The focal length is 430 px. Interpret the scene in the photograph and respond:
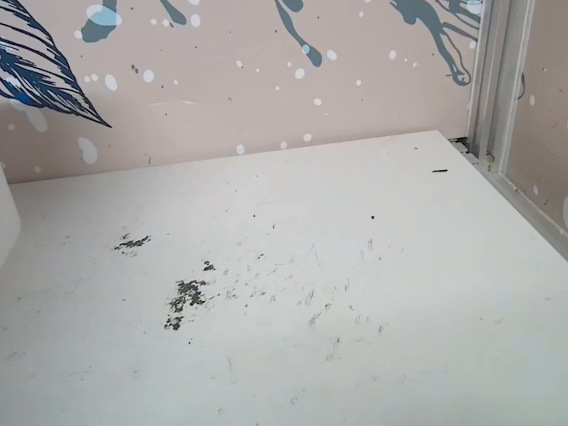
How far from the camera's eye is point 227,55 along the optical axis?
464 millimetres

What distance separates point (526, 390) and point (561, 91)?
28.0 centimetres

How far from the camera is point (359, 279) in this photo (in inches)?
12.24

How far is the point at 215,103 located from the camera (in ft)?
1.596

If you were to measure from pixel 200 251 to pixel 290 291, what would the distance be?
91 mm

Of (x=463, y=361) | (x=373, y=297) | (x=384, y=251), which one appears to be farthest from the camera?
(x=384, y=251)

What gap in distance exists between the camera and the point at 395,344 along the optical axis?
0.857 ft

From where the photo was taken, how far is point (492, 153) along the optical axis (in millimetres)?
498

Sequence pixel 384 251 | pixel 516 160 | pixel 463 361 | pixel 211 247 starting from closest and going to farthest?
pixel 463 361
pixel 384 251
pixel 211 247
pixel 516 160

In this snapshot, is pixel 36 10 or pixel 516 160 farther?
pixel 516 160

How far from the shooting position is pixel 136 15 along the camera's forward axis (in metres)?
0.443

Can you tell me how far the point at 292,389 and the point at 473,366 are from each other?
10.6cm

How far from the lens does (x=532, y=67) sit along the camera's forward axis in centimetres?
42.0

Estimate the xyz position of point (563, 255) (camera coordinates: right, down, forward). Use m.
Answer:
(0.214, 0.030, 0.308)

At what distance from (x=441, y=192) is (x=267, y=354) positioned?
227 mm

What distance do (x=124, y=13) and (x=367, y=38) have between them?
245mm

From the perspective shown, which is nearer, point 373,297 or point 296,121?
point 373,297

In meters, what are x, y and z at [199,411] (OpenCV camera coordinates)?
(-0.045, 0.101, 0.240)

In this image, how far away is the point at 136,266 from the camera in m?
0.351

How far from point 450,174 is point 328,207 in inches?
5.21

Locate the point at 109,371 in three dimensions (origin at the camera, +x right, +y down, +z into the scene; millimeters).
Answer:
(-103, 89, 270)

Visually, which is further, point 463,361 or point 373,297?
point 373,297

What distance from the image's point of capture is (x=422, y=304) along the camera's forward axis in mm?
285
